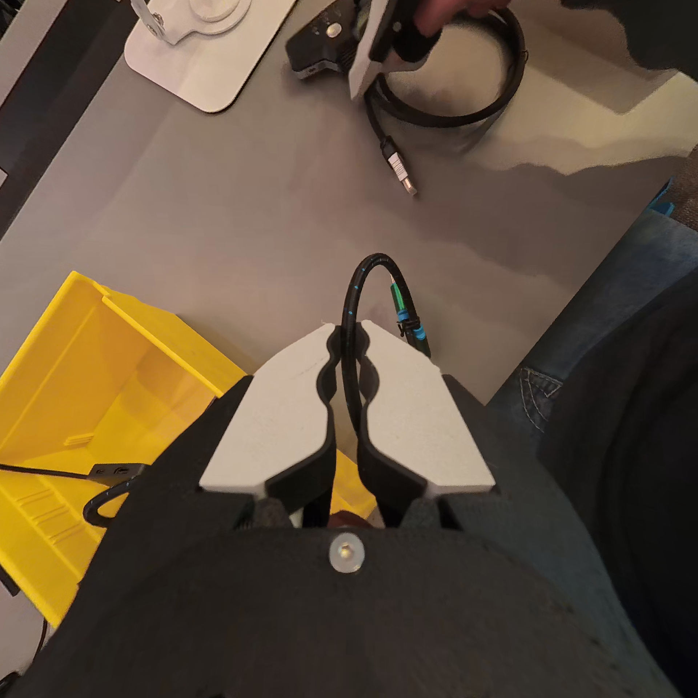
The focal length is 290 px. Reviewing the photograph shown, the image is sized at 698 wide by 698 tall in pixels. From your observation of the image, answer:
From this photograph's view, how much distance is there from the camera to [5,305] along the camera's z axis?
366 millimetres

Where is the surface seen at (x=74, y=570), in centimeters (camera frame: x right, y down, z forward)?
(-22.5, 18.1, 24.0)

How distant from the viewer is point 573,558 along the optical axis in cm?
5.1

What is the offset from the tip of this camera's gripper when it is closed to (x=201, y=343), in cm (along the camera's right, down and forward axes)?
(-14.7, 0.5, 14.8)

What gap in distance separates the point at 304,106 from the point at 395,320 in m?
0.250

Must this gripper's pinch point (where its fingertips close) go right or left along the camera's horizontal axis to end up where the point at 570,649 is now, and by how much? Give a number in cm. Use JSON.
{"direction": "right", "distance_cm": 3.0}

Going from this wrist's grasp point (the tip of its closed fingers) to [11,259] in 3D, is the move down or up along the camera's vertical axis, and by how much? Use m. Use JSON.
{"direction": "up", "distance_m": 0.103}

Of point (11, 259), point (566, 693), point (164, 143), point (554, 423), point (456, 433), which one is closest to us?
point (566, 693)

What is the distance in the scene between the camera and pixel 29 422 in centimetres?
26.5

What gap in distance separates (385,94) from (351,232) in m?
0.138

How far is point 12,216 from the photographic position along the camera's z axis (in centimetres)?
37.2

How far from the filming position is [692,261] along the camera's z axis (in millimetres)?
282

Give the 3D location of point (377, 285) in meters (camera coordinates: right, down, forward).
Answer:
(0.029, -0.063, 0.291)

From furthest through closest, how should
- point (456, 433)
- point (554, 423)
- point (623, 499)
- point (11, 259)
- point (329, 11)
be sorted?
point (11, 259) > point (329, 11) > point (554, 423) > point (623, 499) > point (456, 433)

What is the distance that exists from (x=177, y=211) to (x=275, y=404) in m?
0.349

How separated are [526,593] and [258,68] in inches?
18.30

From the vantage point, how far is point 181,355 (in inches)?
8.46

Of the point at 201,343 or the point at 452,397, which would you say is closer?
the point at 452,397

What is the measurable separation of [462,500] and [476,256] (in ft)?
0.870

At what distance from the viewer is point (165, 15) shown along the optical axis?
0.340 metres

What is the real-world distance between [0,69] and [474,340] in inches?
27.18

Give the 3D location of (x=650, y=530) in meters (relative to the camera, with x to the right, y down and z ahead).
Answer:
(0.195, 0.118, 0.189)

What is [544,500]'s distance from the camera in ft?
0.197

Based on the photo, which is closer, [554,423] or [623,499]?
[623,499]

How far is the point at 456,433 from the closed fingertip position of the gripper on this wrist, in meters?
0.080

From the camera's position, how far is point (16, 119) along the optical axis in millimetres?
378

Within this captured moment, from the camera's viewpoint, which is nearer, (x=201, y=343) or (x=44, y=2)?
(x=201, y=343)
